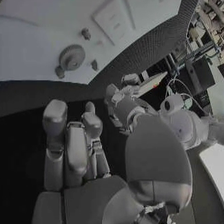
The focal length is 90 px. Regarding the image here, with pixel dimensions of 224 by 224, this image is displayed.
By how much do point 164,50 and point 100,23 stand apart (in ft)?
1.52

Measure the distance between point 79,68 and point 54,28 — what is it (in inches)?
5.43

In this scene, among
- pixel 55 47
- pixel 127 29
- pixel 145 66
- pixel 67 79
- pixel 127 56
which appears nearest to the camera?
pixel 55 47

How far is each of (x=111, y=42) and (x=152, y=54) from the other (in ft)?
1.00

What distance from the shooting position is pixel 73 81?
11.27 inches

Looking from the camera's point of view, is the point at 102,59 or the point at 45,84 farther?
the point at 102,59

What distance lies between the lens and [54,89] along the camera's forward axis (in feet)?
0.84

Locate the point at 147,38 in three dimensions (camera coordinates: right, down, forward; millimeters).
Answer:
(123, -210, 281)

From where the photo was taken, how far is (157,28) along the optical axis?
0.801 ft

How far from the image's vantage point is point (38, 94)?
0.715 feet

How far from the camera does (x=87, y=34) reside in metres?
0.15

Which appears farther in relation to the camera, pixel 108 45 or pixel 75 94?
pixel 75 94

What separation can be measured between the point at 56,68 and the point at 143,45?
0.998 ft

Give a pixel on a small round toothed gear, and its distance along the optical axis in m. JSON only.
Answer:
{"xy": [72, 58], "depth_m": 0.175}

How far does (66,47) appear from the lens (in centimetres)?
15.8

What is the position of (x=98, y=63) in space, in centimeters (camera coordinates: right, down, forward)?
(-4.3, -12.4, 28.1)

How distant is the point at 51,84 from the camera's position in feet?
0.75

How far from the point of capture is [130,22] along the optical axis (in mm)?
178
